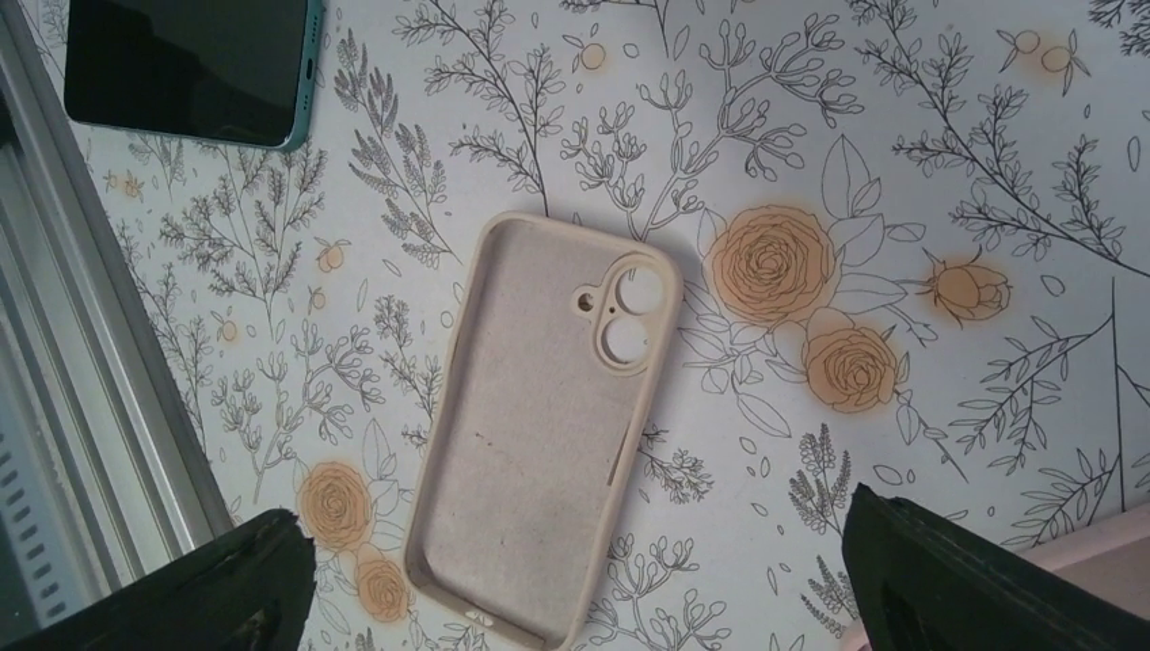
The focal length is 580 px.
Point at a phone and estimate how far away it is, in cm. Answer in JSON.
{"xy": [189, 68], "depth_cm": 26.2}
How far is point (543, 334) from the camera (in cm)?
21.6
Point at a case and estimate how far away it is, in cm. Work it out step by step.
Pixel: (541, 433)
Endpoints: (438, 404), (634, 460)
Size in pixels = √((634 - 438)² + (460 - 404)²) = 204 px
True size ≈ 7.8 cm
Depth = focal length · true size / size in pixels = 580 · 7.8 / 204 = 22.2 cm
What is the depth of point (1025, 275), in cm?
16.5
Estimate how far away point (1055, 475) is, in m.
0.164
